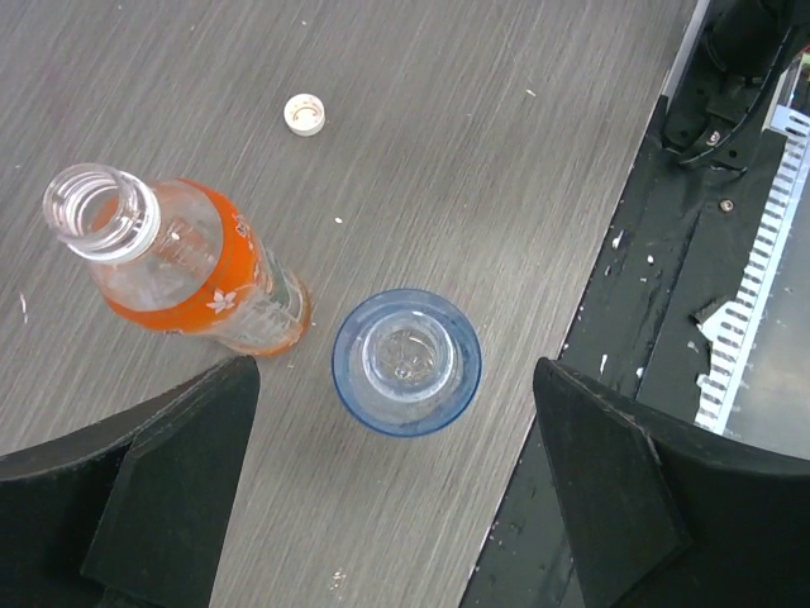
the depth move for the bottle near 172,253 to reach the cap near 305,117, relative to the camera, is farther
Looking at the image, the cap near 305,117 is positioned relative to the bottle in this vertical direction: up.
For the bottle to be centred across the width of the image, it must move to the right.
